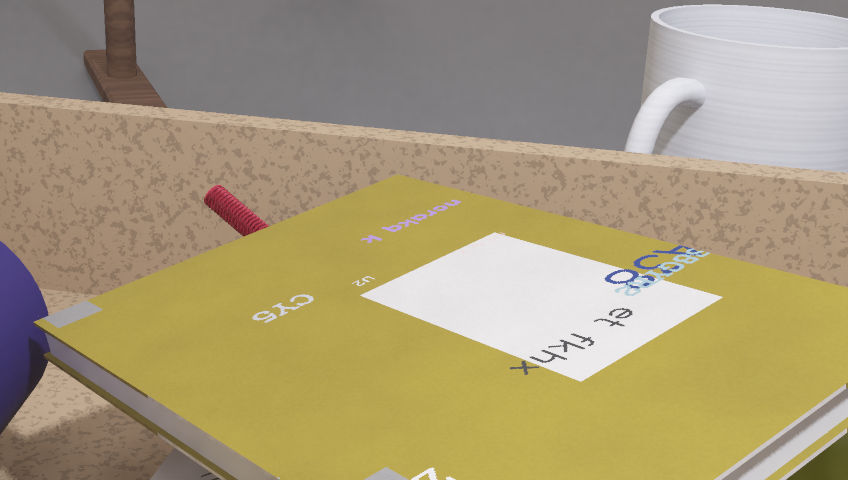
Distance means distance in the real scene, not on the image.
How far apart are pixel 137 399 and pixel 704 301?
127 millimetres

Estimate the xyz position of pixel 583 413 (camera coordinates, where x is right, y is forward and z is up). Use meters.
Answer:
(0.030, 0.222, -0.032)

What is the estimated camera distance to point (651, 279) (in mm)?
272

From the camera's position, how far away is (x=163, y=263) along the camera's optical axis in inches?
17.43

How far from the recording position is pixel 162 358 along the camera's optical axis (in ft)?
0.891

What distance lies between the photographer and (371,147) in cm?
41.2

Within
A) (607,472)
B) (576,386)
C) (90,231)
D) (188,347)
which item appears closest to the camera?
(607,472)

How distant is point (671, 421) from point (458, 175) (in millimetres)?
205

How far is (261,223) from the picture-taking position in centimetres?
36.4

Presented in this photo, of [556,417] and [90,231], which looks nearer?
[556,417]

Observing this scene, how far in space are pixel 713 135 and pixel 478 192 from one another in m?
0.093

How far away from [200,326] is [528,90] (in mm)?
556

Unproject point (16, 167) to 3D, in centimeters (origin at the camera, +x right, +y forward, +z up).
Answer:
(-15.1, 44.0, 2.7)

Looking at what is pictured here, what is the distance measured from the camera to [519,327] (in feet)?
0.850

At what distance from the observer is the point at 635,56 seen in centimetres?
93.8

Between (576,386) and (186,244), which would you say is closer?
(576,386)

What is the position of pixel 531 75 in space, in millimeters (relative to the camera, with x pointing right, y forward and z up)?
(77, 857, 118)

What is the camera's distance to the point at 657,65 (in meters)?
0.452

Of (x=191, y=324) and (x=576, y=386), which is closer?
(x=576, y=386)

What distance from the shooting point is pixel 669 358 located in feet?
0.776

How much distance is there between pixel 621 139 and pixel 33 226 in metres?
0.374

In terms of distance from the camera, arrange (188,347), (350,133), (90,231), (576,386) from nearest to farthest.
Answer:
(576,386) < (188,347) < (350,133) < (90,231)

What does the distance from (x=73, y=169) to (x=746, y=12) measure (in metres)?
0.279
